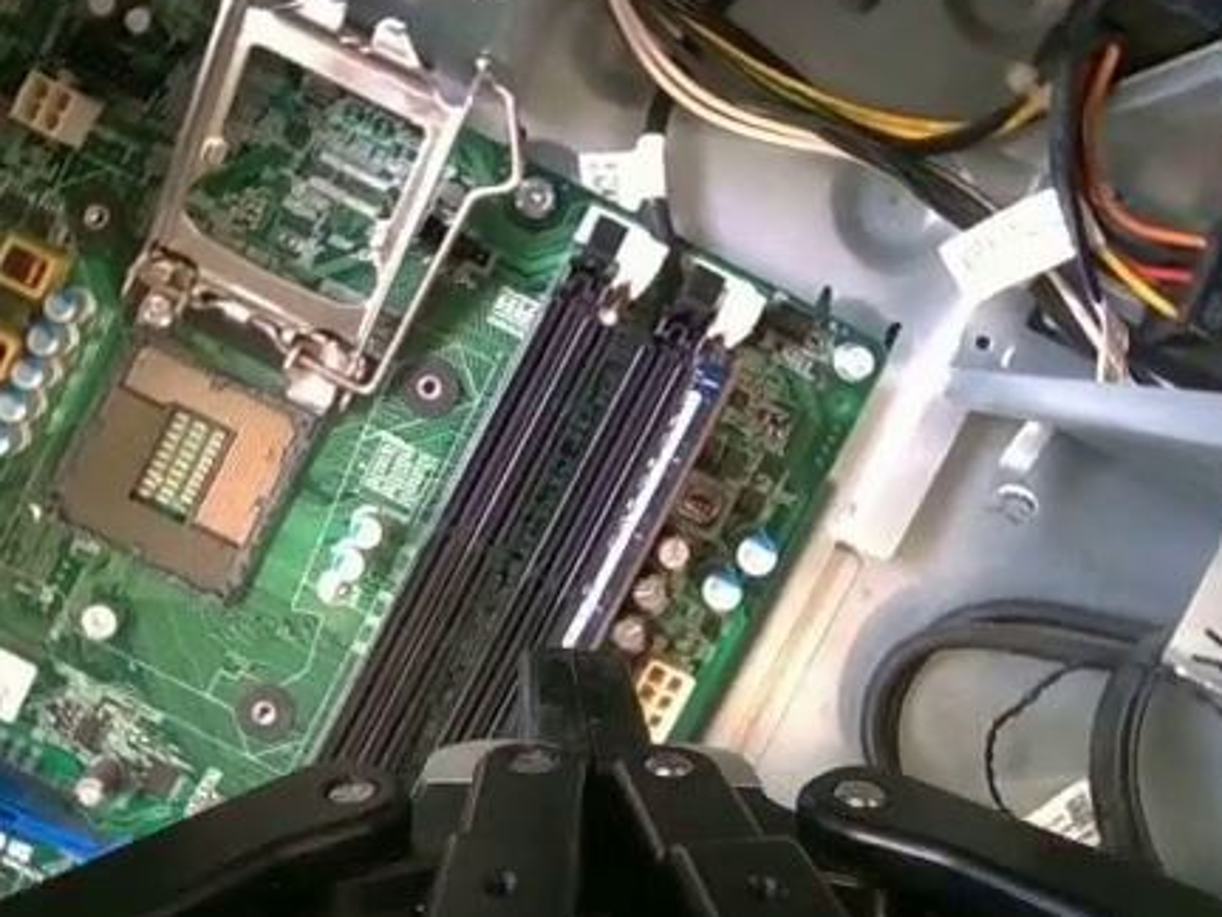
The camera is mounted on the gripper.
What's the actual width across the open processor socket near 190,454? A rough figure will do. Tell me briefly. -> 4 cm, roughly.
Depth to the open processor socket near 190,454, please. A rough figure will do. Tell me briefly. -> Looks like 22 cm.
